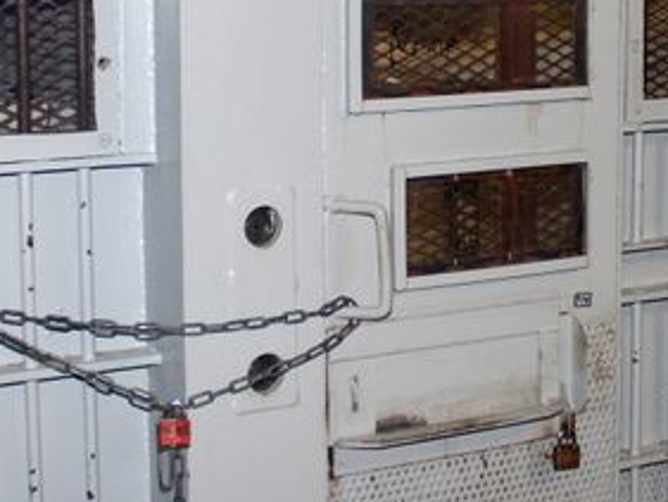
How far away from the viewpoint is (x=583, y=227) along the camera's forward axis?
12.2 ft

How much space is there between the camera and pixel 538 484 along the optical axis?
3764 mm

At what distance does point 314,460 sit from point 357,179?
0.61 metres

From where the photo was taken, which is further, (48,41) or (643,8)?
(643,8)

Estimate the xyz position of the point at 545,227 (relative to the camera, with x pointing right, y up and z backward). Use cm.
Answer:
(50, 6, -369)

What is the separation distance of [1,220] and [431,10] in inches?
40.3

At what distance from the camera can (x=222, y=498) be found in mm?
3334

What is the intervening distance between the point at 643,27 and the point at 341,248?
101cm

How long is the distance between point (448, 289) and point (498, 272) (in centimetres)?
13

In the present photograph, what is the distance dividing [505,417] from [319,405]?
495 millimetres

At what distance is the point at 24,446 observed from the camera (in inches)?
133

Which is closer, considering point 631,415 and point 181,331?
point 181,331

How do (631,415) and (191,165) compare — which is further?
(631,415)

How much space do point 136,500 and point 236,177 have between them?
766 mm

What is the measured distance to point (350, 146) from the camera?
344 cm

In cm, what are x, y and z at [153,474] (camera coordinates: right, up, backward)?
(-38, -48, -349)

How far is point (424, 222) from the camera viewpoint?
11.7 feet

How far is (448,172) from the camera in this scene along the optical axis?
11.6ft

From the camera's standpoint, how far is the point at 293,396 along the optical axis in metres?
3.38

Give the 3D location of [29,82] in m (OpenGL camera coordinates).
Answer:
(-0.60, 0.34, -3.22)

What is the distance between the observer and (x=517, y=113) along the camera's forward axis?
11.9ft
